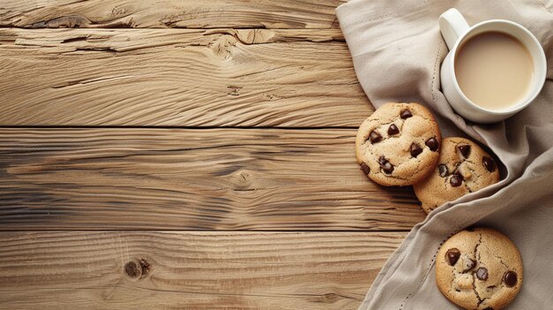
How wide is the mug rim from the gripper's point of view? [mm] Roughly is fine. I'd estimate 82 millimetres.
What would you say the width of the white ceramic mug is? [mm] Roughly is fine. Somewhere near 91 millimetres.
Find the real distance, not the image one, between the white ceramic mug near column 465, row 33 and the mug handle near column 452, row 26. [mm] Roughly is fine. Best guess: 17 millimetres.
